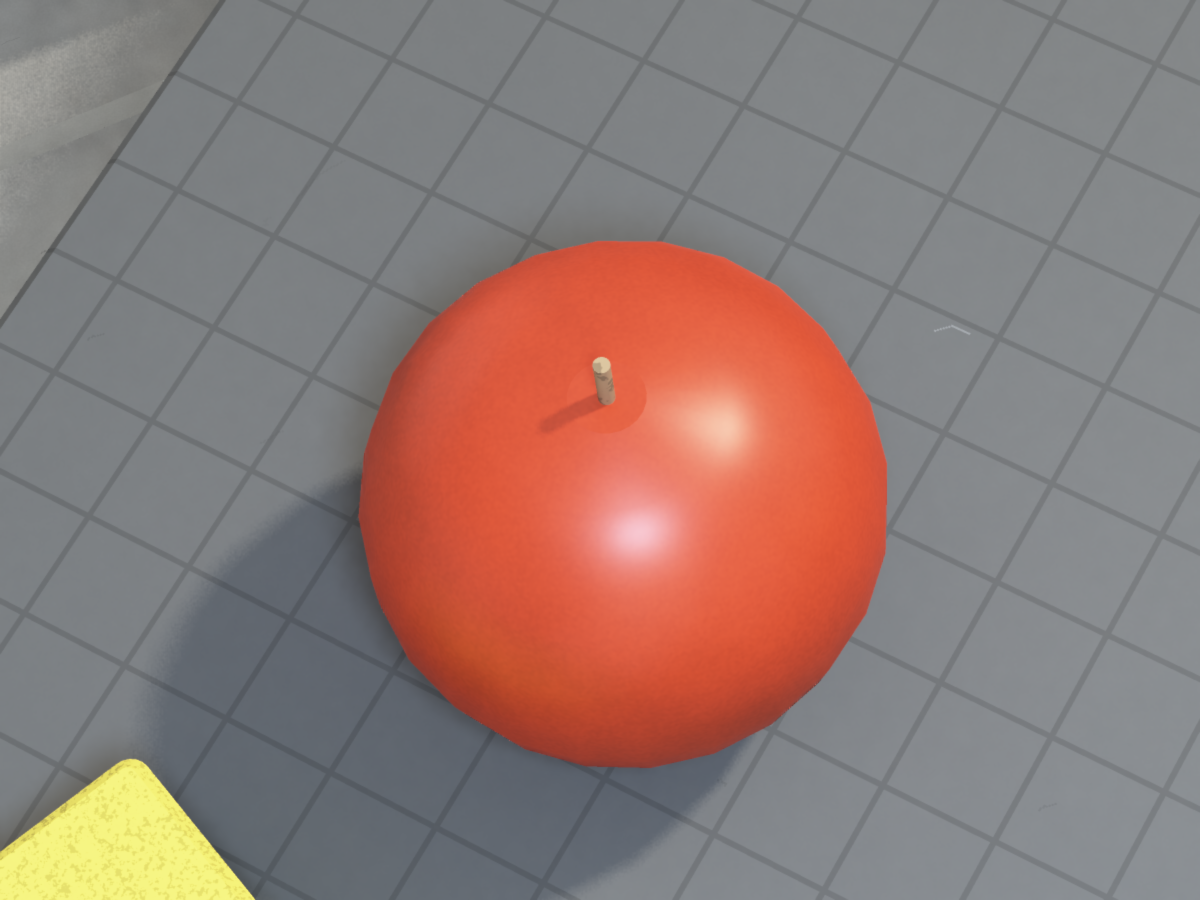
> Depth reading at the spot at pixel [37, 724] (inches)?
It's roughly 23.7 inches from the lens.
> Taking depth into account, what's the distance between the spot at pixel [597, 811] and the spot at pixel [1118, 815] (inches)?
Close to 3.1 inches.
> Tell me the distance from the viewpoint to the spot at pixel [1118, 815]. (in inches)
Estimated at 22.9 inches.
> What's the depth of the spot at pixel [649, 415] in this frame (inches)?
It's about 21.1 inches away.
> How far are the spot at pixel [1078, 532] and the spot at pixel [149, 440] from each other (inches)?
About 5.9 inches apart.
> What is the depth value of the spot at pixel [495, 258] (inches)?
About 24.9 inches from the camera.
